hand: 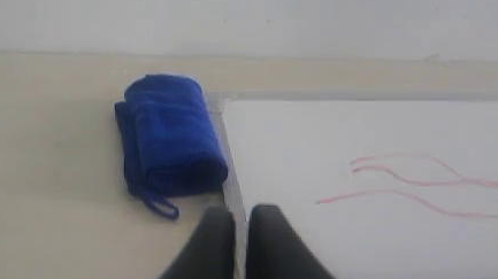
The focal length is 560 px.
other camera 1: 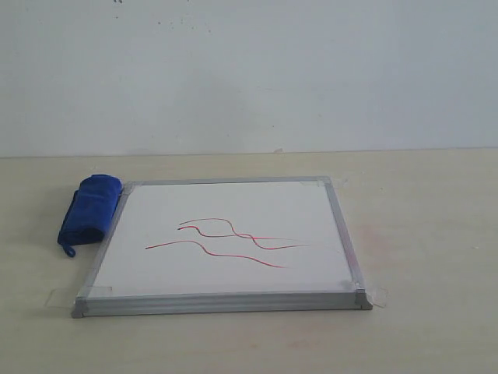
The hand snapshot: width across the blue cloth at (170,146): 8.2 centimeters
